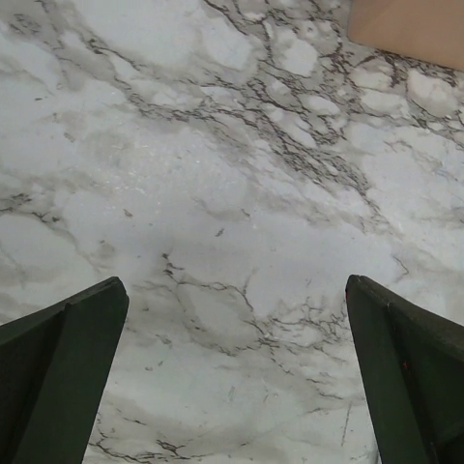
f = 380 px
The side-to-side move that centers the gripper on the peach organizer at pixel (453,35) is 12 centimetres to the right.
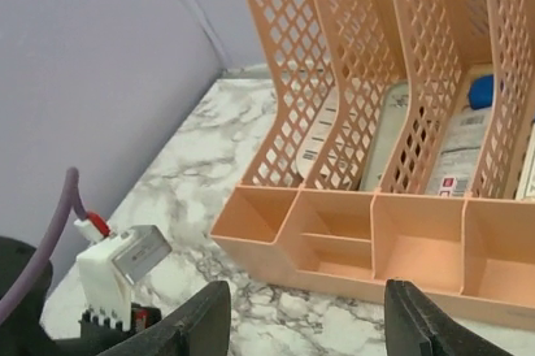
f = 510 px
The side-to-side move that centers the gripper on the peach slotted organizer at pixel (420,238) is 9 centimetres to the right.
